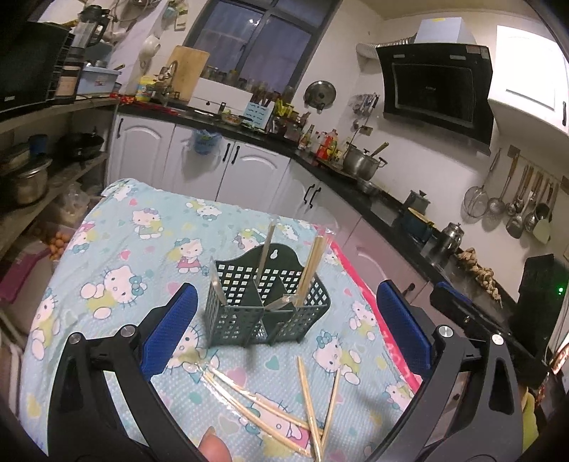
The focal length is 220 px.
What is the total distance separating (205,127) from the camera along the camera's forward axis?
3.920 feet

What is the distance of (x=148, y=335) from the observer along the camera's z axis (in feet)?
0.206

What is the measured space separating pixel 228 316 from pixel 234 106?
1.816 m

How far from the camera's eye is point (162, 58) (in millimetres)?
1182

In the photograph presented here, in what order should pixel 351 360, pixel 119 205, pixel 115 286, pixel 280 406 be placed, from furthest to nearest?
pixel 119 205, pixel 351 360, pixel 115 286, pixel 280 406

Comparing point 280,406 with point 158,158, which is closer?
point 280,406

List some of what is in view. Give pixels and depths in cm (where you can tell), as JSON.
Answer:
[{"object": "Hello Kitty tablecloth", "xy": [135, 256], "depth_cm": 36.5}, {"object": "black counter", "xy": [343, 183], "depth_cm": 106.2}, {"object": "dark green perforated utensil caddy", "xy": [265, 306]}]

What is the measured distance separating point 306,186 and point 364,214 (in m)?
0.525

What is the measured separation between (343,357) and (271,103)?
6.353ft

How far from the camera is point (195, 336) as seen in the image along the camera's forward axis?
0.291 m

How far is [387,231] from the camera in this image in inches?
27.68

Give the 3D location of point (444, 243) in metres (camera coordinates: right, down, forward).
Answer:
(0.688, 0.075, 0.758)

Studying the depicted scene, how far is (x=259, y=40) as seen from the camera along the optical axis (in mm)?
1467

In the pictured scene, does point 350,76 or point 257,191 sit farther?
point 350,76

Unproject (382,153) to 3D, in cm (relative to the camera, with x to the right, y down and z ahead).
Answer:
(73.4, -54.9, 146.5)

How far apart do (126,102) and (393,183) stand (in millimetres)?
1813

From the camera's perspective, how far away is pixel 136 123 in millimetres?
1015

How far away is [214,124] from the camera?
1236 mm
